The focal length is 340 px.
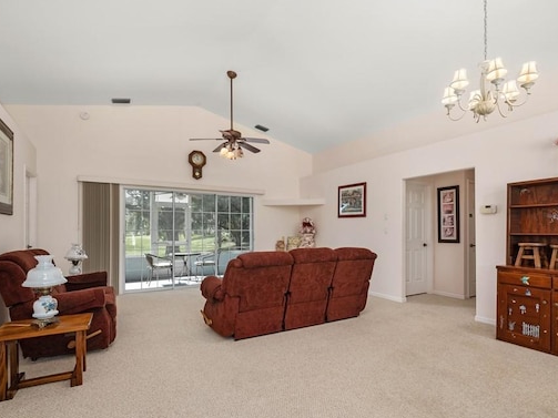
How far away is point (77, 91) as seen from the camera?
548 centimetres

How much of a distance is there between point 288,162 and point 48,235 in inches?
193

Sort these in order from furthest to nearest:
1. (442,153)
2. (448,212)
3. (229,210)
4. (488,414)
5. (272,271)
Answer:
(229,210), (448,212), (442,153), (272,271), (488,414)

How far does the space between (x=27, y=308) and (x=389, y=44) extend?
174 inches

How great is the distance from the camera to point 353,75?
468cm

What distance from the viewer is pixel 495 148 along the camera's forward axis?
4163mm

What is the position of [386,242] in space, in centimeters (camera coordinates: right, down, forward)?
(190, 59, 583)

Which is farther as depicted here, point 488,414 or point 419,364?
point 419,364

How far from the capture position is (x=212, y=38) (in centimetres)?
426

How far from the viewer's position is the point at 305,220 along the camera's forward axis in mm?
7802

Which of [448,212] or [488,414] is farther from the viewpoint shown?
[448,212]

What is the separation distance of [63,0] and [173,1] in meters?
0.91

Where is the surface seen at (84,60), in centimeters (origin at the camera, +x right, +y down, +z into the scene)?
(-235, -181, 439)

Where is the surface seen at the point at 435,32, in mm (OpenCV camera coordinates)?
(1657, -1857, 3522)

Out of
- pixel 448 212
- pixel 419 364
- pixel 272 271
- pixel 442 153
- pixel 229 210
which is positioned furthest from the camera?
pixel 229 210

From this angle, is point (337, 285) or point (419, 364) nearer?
point (419, 364)

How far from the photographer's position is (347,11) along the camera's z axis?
3527 millimetres

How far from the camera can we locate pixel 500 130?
411cm

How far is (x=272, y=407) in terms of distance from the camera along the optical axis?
7.40ft

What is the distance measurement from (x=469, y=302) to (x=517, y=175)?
2.41 m

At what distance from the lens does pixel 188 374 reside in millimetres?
2827

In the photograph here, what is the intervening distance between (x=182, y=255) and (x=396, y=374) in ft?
17.1

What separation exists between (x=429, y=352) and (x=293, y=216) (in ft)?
17.4
